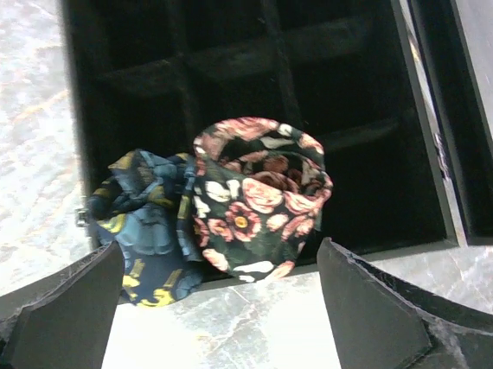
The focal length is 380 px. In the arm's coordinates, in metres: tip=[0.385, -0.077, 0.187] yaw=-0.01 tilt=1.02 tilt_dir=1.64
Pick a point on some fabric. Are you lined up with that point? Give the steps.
Fabric: pixel (262, 189)
Going straight down, the gripper lands at: (237, 252)
Gap right in the image ≈ 0.016 m
Gap up in the image ≈ 0.034 m
Image right, in the arm's axes = (cos(yaw), sin(yaw)) = (cos(-0.01), sin(-0.01)) = (1.000, -0.010)
Image up, in the arm's axes = (-sin(yaw), cos(yaw)) = (0.010, 1.000)
Move = gap right × image right + gap up × image up = 0.016 × (1.000, -0.010) + 0.034 × (0.010, 1.000) = (0.016, 0.034) m
Target = tip + move = (0.385, -0.077) + (0.016, 0.034) = (0.401, -0.043) m
Distance to move = √(0.016² + 0.034²) = 0.038 m
Lined up (within 0.02 m)? 0.038 ≥ 0.02, so no
